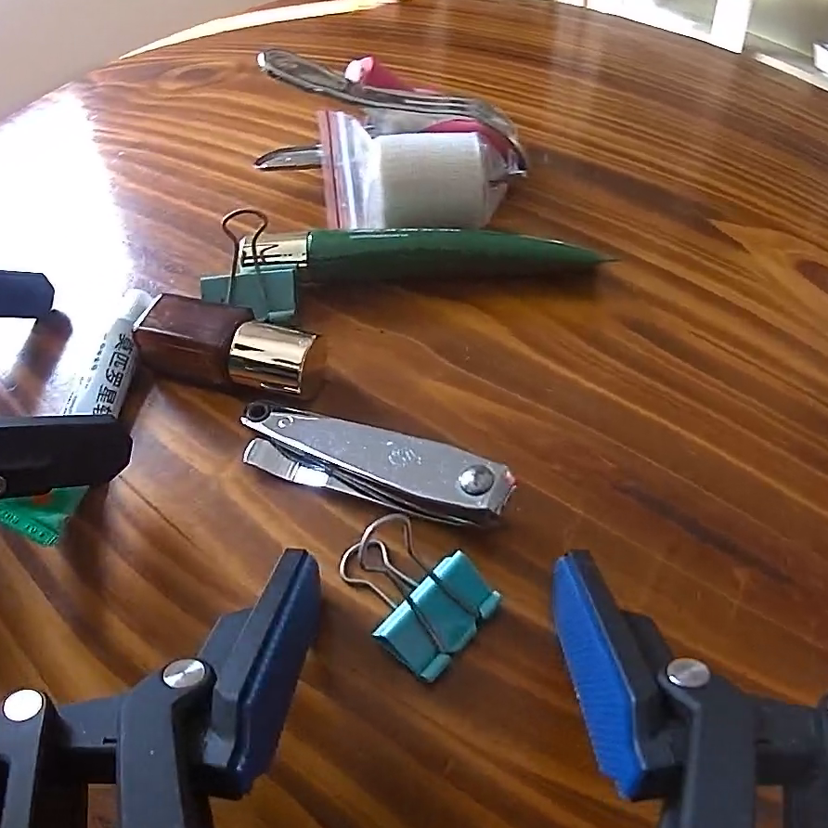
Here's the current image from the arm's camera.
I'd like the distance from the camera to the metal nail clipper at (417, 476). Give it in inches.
roughly 5.2 in
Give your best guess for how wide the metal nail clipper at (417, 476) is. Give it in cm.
roughly 1.8 cm
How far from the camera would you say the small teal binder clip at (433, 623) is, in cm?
roughly 11.6 cm
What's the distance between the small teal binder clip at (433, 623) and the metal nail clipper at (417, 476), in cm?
roughly 3.4 cm
